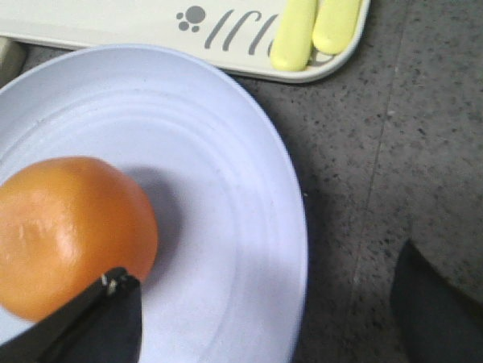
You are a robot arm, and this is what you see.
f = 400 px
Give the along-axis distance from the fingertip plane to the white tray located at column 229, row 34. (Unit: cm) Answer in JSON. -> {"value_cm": 16.1}
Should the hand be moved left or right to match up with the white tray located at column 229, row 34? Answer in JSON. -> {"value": "left"}
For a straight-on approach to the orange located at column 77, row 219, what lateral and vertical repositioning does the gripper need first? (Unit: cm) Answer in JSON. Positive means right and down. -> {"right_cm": -7.4, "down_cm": -0.2}
